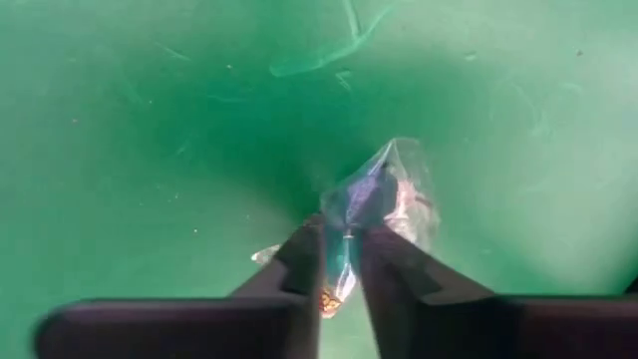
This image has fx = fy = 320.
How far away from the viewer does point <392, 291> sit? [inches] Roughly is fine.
roughly 3 inches
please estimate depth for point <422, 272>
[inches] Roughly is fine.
roughly 3 inches
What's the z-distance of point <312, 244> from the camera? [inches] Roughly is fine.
roughly 3 inches
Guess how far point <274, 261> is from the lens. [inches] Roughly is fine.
roughly 3 inches
